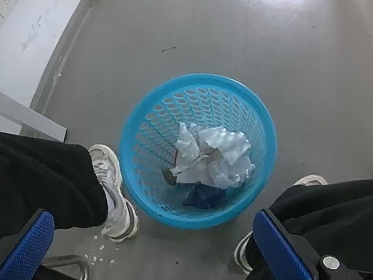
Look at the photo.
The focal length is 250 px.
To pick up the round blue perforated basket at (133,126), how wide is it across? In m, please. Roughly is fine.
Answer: About 0.27 metres.
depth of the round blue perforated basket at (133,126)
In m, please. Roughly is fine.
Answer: About 0.47 metres.
